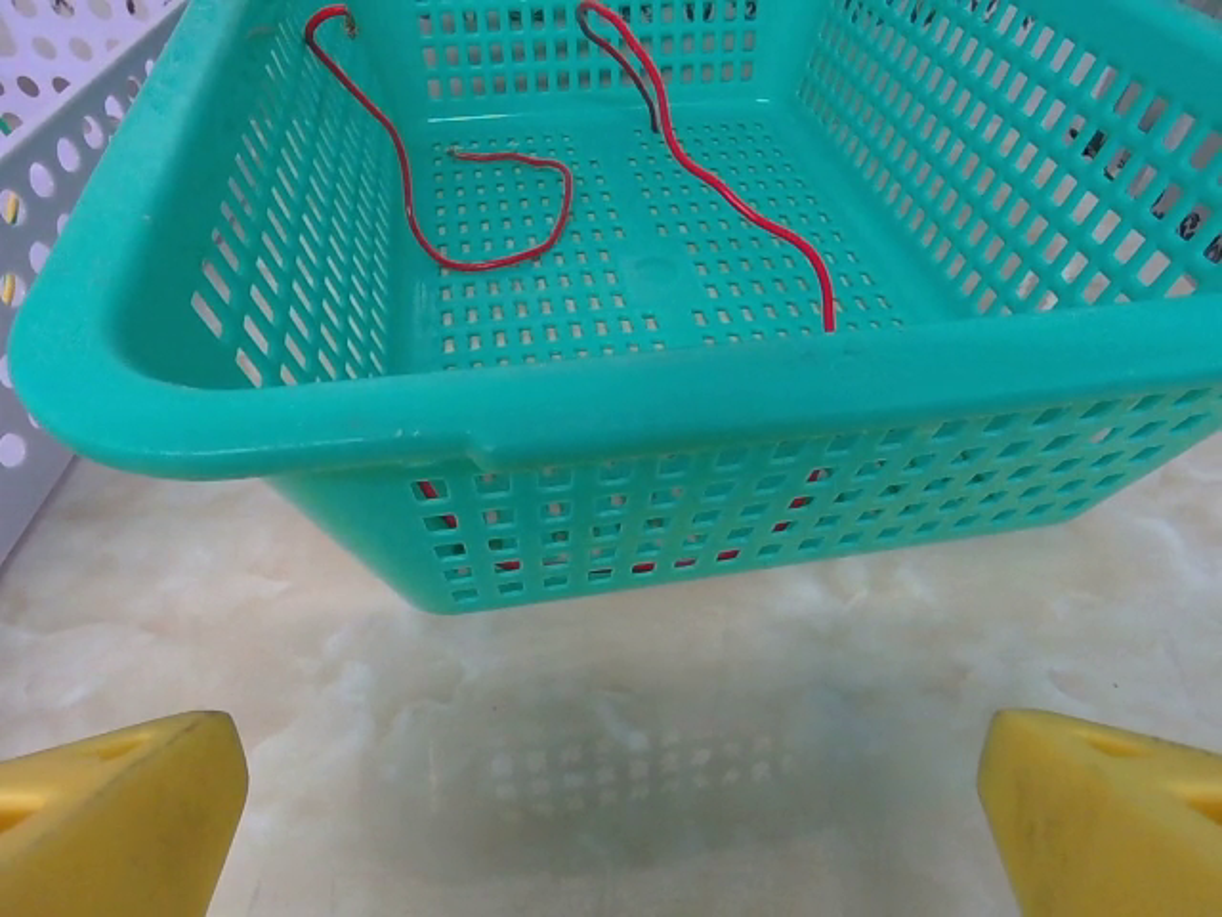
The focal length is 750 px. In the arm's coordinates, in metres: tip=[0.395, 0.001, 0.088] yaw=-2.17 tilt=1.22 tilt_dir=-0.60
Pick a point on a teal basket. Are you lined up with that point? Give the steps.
Teal basket: at (621, 411)
Where the gripper would land if it went straight down: (613, 913)
Offset right in the image ~ 0.001 m
Offset up in the image ~ 0.031 m
Image right, in the arm's axes = (cos(yaw), sin(yaw)) = (cos(-2.17), sin(-2.17)) = (-0.564, -0.826)
Image up, in the arm's axes = (-sin(yaw), cos(yaw)) = (0.826, -0.564)
Move = offset right * image right + offset up * image up = 0.001 * (-0.564, -0.826) + 0.031 * (0.826, -0.564) = (0.025, -0.018) m
New position = tip + move = (0.395, 0.001) + (0.025, -0.018) = (0.420, -0.017) m
Distance to move = sqrt(0.025**2 + (-0.018)**2) = 0.031 m
Lined up (within 0.02 m)? 0.031 >= 0.02, so no
